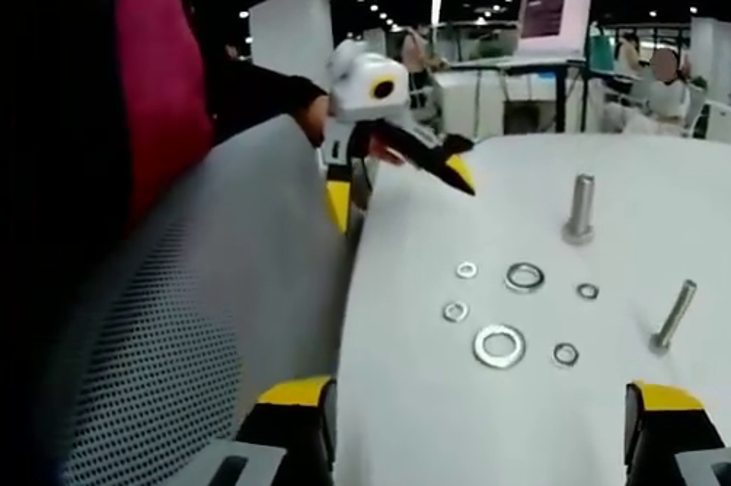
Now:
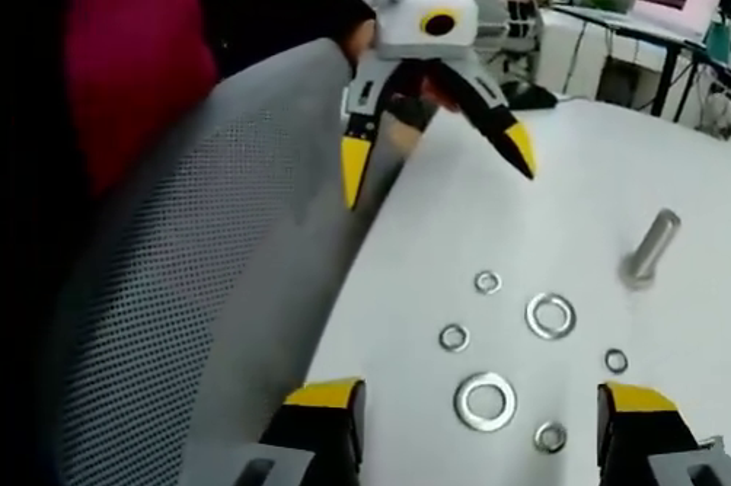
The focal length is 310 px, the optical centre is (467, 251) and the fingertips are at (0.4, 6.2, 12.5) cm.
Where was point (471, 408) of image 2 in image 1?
[489, 352]
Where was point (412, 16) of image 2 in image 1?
[363, 86]
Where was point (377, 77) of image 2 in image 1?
[342, 137]
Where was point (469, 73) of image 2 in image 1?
[408, 126]
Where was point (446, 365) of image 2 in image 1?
[455, 331]
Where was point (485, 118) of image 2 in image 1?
[428, 158]
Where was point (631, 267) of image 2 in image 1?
[571, 229]
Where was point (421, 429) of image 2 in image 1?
[454, 382]
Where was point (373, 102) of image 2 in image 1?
[343, 155]
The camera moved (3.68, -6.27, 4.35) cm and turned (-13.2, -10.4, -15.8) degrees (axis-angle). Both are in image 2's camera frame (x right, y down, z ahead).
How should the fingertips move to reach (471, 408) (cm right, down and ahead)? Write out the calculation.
Match in image 1: (489, 352)
Lens distortion: too large to triangulate
Depth by eye ≈ 16.4 cm
Right of the camera ≈ 0.2 cm
Down from the camera ≈ 9.1 cm
Offset = (right, down, depth) - fingertips = (0.2, 9.1, 16.4) - (0.4, 6.2, 12.5) = (-0.2, 2.9, 3.9) cm
Would the fingertips close on that exact spot? no
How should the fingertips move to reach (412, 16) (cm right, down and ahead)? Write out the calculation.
Match in image 1: (363, 86)
Lens distortion: significant, but it mostly cancels in the depth
With the camera's turn undone = (363, 86) rotated by (13.2, 10.4, 15.8) degrees = (475, -31)
Disparity in x = 475 - 412 = 63 px
Pixels from centre = 475 - 467 = 8 px
Depth = (focal length · move right - pixels from centre · move ahead) / disparity = (310 · 3.68 - 8 · 4.35) / 63 = (1140.8 - 34.8) / 63 = 1106 / 63 = 17.6 cm
Right of the camera ≈ -4.0 cm
Down from the camera ≈ -17.2 cm
Offset = (right, down, depth) - fingertips = (-4.0, -17.2, 17.6) - (0.4, 6.2, 12.5) = (-4.4, -23.4, 5.1) cm
Would the fingertips close on that exact spot? no
